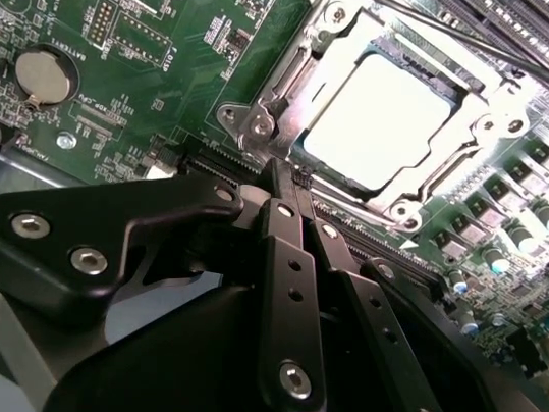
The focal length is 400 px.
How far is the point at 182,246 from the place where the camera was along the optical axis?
10.4 centimetres

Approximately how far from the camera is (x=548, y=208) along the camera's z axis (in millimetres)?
177

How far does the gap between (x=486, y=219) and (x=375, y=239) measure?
4.7 centimetres

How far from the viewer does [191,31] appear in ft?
0.458

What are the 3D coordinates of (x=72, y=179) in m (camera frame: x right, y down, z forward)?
(-0.090, -0.012, 0.174)

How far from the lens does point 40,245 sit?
0.219 ft

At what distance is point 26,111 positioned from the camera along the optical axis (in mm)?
157

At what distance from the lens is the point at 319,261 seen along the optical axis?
110 millimetres

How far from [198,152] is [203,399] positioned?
0.111 m

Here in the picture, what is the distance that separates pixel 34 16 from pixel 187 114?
6.3cm

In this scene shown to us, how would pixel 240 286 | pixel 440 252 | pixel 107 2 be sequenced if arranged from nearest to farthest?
1. pixel 240 286
2. pixel 107 2
3. pixel 440 252

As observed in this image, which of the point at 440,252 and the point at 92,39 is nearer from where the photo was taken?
the point at 92,39

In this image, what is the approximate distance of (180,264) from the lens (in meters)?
0.107

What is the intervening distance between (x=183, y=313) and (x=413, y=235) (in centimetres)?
14.0

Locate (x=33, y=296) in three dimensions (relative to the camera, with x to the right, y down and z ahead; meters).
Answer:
(-0.040, 0.015, 0.065)

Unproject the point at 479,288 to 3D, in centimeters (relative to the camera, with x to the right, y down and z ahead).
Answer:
(10.2, 4.1, 20.6)

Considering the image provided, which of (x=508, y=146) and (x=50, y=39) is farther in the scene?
(x=508, y=146)

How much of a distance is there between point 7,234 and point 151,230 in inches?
1.14

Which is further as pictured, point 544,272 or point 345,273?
point 544,272

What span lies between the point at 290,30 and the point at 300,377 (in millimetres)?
116

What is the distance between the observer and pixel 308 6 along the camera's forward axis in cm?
13.5

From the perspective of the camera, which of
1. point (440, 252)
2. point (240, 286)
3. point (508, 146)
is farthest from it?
point (440, 252)

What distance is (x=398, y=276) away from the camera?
12.0cm
